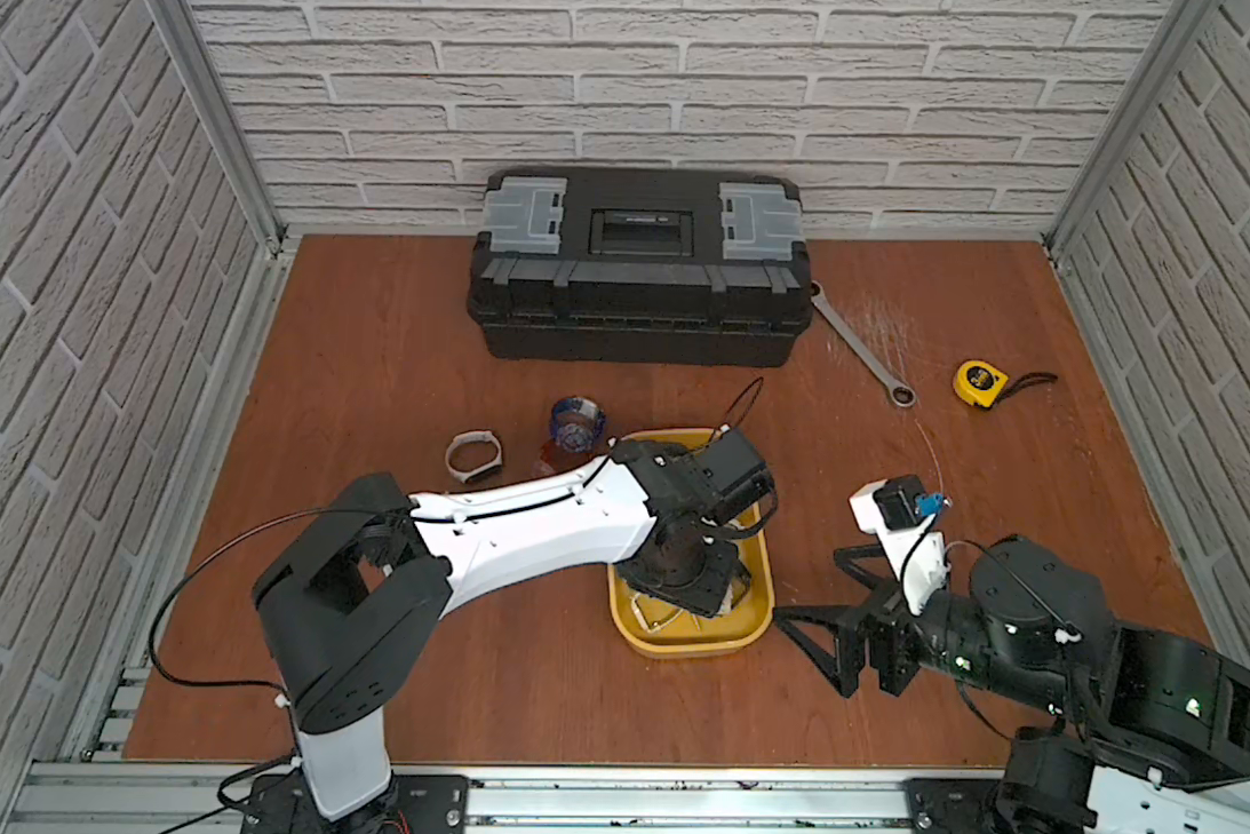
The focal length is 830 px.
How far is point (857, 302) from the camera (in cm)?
115.7
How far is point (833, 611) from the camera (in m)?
0.603
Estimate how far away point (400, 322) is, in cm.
112.6
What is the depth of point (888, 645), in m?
0.585
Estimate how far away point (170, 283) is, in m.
1.009
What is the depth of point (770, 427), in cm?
102.7
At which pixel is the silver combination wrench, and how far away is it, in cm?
(901, 395), 105.4 cm
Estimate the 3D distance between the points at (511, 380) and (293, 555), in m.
0.582
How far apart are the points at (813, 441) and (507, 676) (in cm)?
44.8
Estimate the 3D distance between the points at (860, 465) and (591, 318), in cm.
36.9
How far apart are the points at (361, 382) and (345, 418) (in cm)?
5.3
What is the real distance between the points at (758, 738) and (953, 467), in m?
0.397
